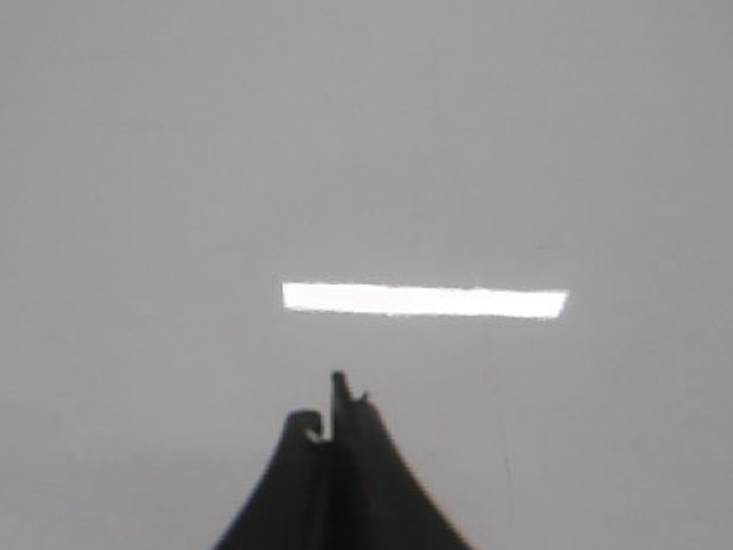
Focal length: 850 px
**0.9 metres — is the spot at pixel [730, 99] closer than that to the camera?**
Yes.

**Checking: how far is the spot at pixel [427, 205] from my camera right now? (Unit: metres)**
0.374 metres.

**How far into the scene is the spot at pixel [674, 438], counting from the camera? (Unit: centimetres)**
36.5 centimetres.

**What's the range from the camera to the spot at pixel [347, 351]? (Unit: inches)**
14.4 inches.

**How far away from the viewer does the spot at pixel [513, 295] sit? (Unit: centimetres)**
37.0 centimetres.

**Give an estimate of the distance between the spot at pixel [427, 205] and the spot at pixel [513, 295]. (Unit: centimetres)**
5.4 centimetres.

